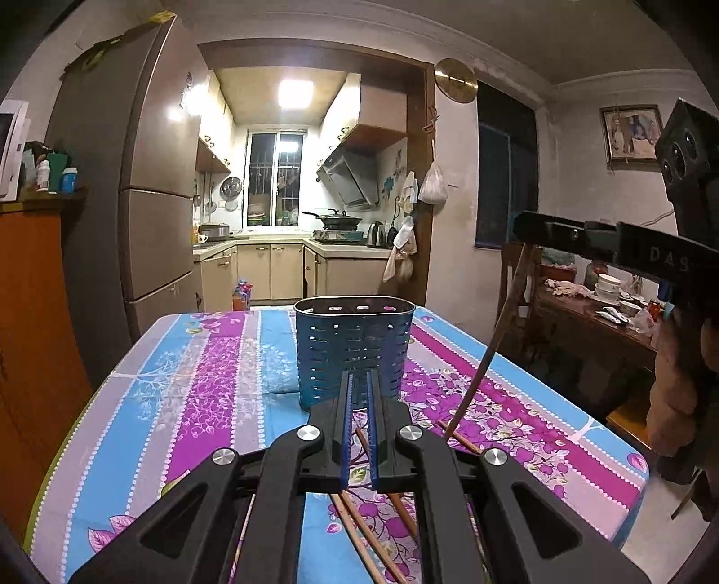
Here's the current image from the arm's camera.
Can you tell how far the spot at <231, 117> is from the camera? About 7.7 feet.
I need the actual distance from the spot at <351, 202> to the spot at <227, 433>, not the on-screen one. About 8.8 feet.
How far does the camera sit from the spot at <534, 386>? About 1.3 feet.
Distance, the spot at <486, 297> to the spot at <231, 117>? About 10.4 feet.
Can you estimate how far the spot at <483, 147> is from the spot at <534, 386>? About 6.0 feet.
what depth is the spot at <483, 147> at About 5.2 feet.
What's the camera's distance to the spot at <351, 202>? About 8.8 feet.
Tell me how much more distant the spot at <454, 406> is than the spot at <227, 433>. About 0.3 feet.
